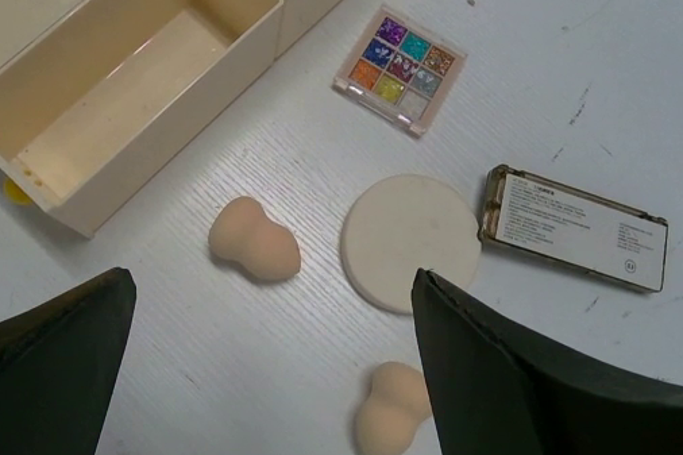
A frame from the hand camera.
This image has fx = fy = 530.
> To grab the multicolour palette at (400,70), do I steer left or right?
right
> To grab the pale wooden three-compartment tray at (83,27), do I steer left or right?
left
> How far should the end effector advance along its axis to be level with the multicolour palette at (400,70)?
around 22.8 cm
